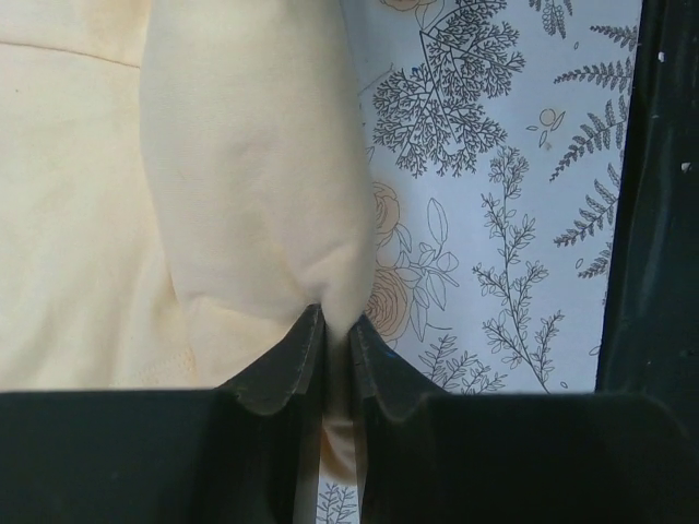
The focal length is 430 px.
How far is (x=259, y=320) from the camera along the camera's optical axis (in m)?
0.147

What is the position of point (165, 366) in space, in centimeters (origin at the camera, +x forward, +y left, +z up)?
(17.6, 7.2, -4.1)

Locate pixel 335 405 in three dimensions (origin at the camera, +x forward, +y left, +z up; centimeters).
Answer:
(12.5, 0.1, -4.1)

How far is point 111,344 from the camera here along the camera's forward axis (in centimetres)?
17.5

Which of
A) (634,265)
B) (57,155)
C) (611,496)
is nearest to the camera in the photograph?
(611,496)

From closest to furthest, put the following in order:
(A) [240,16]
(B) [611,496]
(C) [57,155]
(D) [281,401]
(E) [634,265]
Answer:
1. (B) [611,496]
2. (D) [281,401]
3. (A) [240,16]
4. (C) [57,155]
5. (E) [634,265]

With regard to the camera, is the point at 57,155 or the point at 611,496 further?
the point at 57,155

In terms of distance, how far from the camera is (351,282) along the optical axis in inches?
4.90

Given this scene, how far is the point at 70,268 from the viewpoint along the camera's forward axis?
172 mm

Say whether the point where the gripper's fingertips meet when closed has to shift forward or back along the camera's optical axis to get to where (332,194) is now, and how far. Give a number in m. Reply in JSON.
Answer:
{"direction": "back", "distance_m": 0.030}

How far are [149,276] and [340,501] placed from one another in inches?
5.27

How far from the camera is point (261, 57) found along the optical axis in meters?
0.112

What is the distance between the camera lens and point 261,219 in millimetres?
130

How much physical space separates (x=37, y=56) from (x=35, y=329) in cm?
11.1

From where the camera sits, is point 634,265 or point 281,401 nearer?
point 281,401

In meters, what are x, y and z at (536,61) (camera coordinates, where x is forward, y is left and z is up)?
(0.187, -0.087, 0.090)

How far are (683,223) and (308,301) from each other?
18.6 cm

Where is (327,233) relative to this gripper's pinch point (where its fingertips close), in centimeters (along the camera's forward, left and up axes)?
(-2.8, 0.3, 2.7)

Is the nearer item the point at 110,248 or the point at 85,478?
the point at 85,478

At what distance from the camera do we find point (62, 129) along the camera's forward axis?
0.567 ft

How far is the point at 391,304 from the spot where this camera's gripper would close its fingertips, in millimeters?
49

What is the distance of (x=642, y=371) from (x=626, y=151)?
0.346 ft

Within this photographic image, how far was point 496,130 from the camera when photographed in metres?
0.189

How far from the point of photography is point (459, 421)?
0.033 metres

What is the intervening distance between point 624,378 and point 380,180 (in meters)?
0.151

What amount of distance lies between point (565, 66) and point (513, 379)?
0.472ft

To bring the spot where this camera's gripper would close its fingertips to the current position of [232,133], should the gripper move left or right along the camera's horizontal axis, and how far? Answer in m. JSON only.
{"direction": "left", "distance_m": 0.029}
